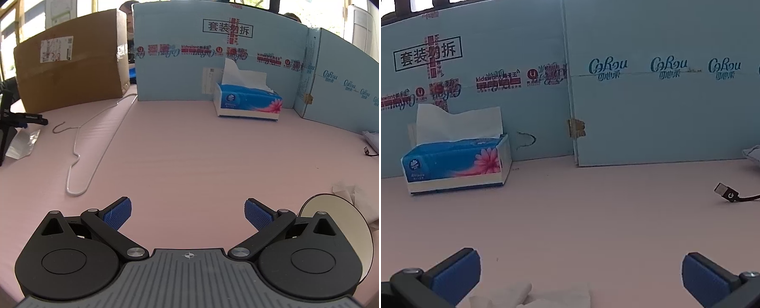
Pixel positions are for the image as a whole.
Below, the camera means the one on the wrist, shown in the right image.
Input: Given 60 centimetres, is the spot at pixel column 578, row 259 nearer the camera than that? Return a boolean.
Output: True
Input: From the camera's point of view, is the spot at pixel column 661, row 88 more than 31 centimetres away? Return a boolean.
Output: True
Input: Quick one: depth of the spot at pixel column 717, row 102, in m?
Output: 0.428 metres.
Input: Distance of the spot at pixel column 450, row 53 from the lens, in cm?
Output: 47.6 centimetres.
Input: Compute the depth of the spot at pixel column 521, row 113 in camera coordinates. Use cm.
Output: 51.3 centimetres.
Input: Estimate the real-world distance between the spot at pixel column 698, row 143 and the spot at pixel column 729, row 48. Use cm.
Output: 15.3 centimetres.
